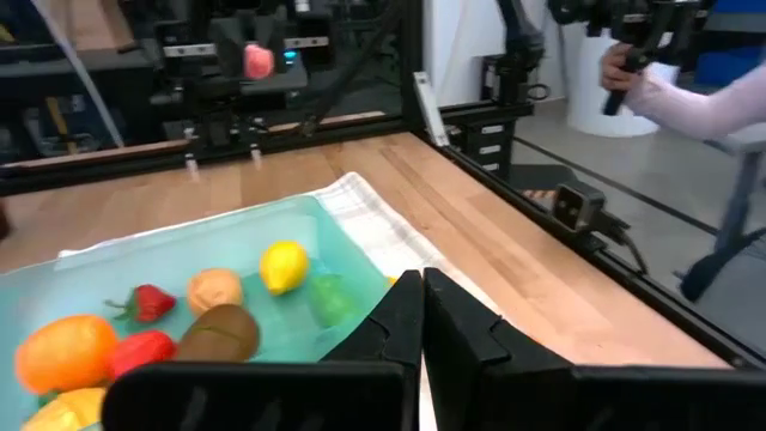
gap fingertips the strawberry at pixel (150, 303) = 30 cm
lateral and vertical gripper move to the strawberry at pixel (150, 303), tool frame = 21 cm to the left and 12 cm down
